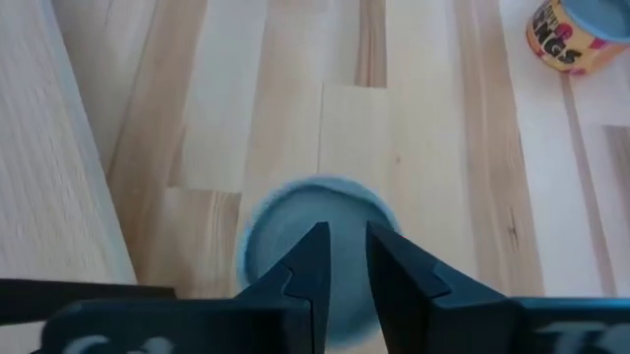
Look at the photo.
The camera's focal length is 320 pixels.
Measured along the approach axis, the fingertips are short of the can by 5.1 inches.
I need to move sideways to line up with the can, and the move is 6.2 inches to the right.
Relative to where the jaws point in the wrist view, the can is 2.7 inches up.
